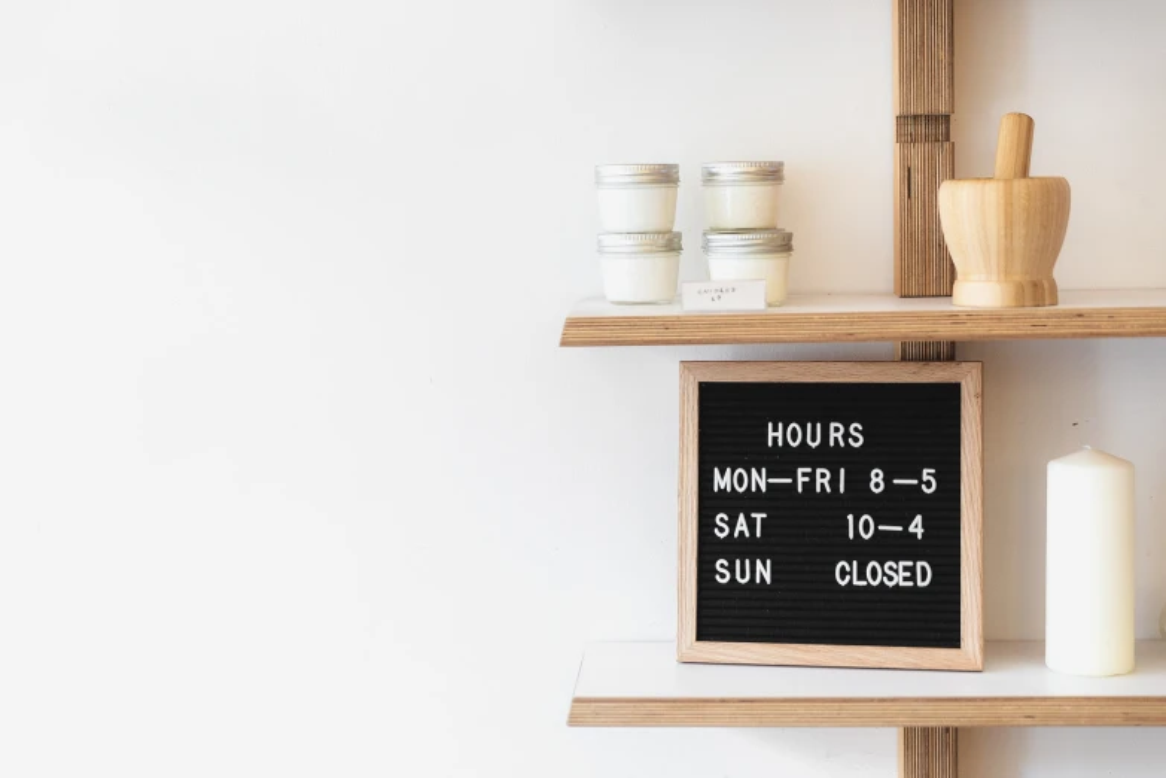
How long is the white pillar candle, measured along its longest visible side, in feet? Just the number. 0.6
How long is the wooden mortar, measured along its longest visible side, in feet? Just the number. 0.5
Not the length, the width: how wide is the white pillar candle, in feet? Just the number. 0.2
